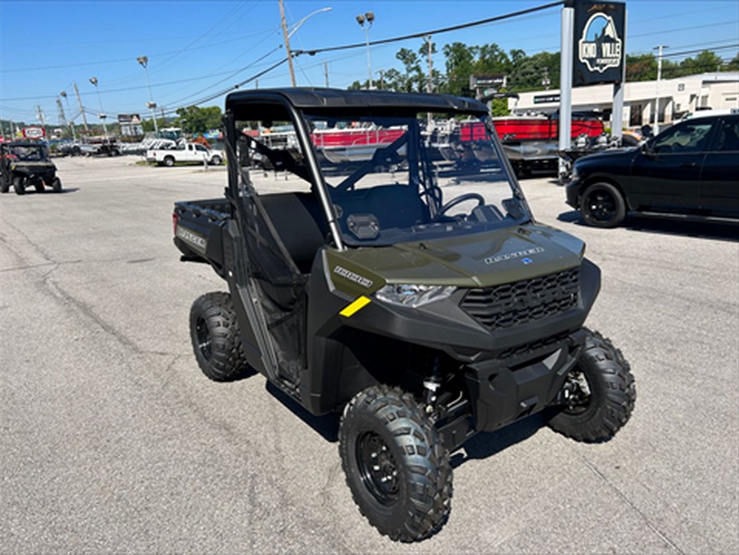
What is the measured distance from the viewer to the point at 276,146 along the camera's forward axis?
141 inches

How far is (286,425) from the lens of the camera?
402cm

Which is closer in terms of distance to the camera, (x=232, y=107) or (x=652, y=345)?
(x=232, y=107)

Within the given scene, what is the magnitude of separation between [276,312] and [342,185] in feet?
3.30

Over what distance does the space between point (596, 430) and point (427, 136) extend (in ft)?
6.83

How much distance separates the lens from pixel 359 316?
2656 millimetres

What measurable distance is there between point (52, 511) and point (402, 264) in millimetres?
2431

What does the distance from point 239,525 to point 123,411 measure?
1.82m

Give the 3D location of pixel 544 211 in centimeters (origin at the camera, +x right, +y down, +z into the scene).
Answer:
(389, -147, 1261)

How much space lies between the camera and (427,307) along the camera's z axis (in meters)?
2.55

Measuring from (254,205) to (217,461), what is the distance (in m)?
1.66

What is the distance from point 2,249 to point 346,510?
10.9 m

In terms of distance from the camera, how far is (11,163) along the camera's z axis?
21927 millimetres

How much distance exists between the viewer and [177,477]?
3.46m

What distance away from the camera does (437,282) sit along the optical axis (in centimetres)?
256

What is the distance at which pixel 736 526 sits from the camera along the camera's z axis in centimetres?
289

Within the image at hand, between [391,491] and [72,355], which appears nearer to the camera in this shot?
[391,491]

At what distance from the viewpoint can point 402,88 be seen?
249 feet

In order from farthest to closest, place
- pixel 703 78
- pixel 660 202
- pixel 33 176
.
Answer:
pixel 703 78
pixel 33 176
pixel 660 202

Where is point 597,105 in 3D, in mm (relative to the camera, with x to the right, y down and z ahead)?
(25010, -18780, 62143)

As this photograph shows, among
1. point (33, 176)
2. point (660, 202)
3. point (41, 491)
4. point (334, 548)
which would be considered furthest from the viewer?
point (33, 176)

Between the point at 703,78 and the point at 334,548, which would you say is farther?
the point at 703,78

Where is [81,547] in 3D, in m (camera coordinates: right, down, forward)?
(-1.47, 1.38, 2.90)
